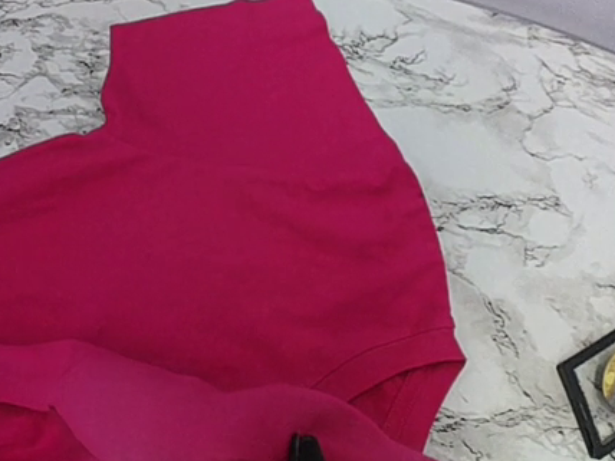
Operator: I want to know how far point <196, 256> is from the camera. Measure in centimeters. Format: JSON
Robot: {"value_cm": 29.8}
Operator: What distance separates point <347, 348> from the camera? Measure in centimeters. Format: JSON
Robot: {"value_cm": 27.4}
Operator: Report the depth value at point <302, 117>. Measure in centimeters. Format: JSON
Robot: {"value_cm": 33.7}
